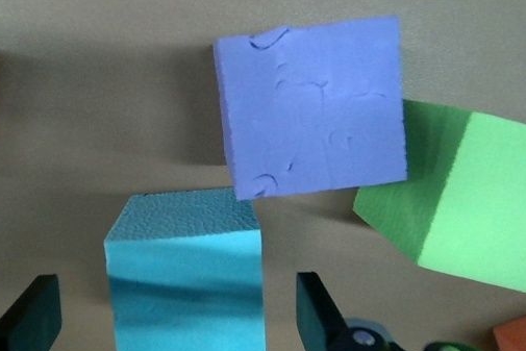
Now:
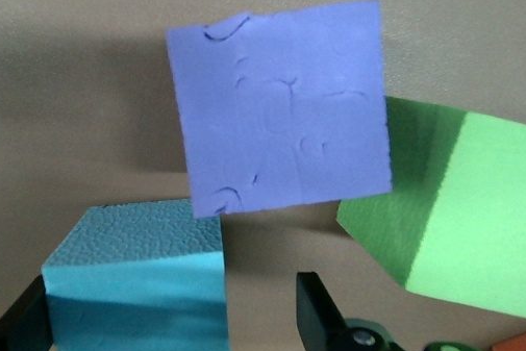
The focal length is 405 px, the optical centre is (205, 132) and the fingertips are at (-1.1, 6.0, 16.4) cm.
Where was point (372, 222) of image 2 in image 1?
[387, 208]
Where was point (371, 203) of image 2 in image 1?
[387, 191]
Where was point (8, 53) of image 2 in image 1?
[62, 56]
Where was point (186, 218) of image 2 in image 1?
[222, 204]
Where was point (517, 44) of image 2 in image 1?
[517, 53]
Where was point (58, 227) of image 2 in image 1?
[103, 213]
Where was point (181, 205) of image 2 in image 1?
[215, 194]
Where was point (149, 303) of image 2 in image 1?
[195, 274]
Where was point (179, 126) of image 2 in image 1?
[223, 121]
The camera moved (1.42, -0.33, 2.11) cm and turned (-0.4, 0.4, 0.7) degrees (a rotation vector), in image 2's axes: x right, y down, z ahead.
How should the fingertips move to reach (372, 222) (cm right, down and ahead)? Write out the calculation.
In image 1: (387, 208)
Lens distortion: small
Without the rotation = (387, 208) rotated by (0.4, -0.4, -0.7) degrees = (384, 203)
Disparity in y = 203 - 222 = -19 px
Pixels from centre = 203 - 132 = 71 px
Depth = (focal length * move down - pixels from centre * move ahead) / disparity = (405 * (-0.33) - 71 * 2.11) / (-19) = (-133.65 - 149.81) / (-19) = -283.46 / (-19) = 14.9 cm
Right of the camera = (x - centre x) * depth / focal length = (372 - 205) * 14.9 / 405 = 6.1 cm
Down from the camera = (y - centre y) * depth / focal length = (222 - 132) * 14.9 / 405 = 3.3 cm
Offset = (right, down, depth) - fingertips = (6.1, 3.3, 14.9) - (-1.1, 6.0, 16.4) = (7.2, -2.7, -1.5) cm
Between the fingers? no
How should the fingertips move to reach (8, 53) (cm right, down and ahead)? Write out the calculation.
In image 1: (62, 56)
Lens distortion: small
Without the rotation = (62, 56) rotated by (0.4, -0.4, -0.7) degrees = (58, 55)
Disparity in x = 58 - 8 = 50 px
Pixels from centre = 58 - 205 = -147 px
Depth = (focal length * move right - pixels from centre * move ahead) / disparity = (405 * 1.42 - (-147) * 2.11) / 50 = (575.1 - (-310.17)) / 50 = 885.27 / 50 = 17.7 cm
Right of the camera = (x - centre x) * depth / focal length = (8 - 205) * 17.7 / 405 = -8.6 cm
Down from the camera = (y - centre y) * depth / focal length = (53 - 132) * 17.7 / 405 = -3.5 cm
Offset = (right, down, depth) - fingertips = (-8.6, -3.5, 17.7) - (-1.1, 6.0, 16.4) = (-7.5, -9.5, 1.3) cm
Between the fingers? no
